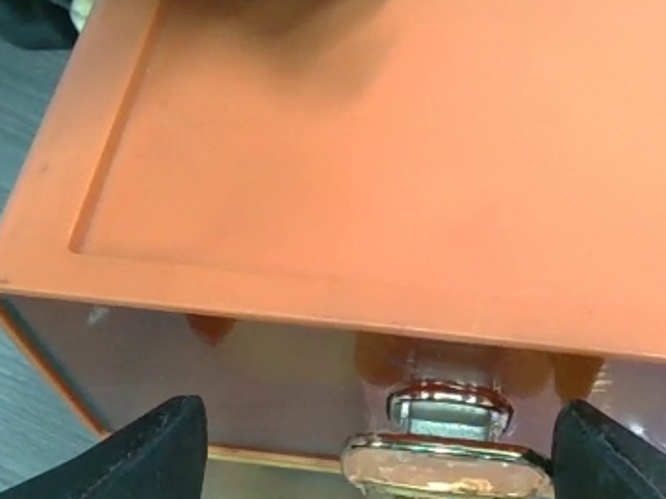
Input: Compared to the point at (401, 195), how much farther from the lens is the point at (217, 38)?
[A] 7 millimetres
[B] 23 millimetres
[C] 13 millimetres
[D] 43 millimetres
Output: B
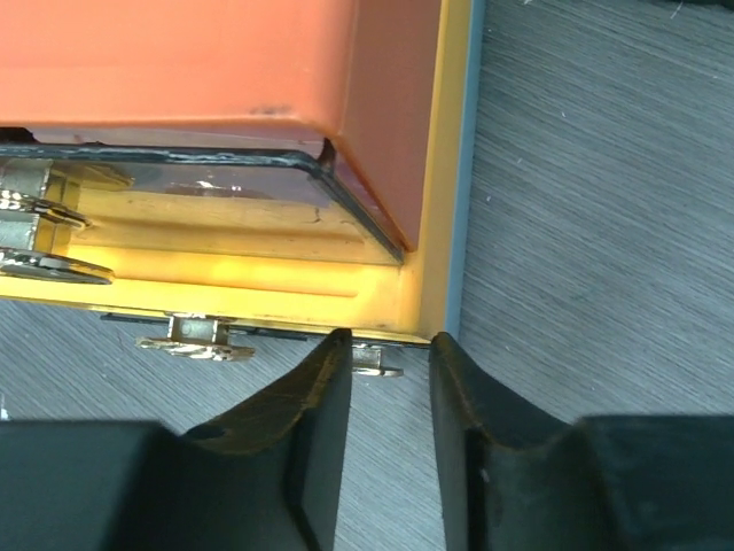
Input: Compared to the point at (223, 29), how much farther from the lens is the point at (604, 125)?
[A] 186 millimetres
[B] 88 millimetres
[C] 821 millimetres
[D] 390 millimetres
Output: A
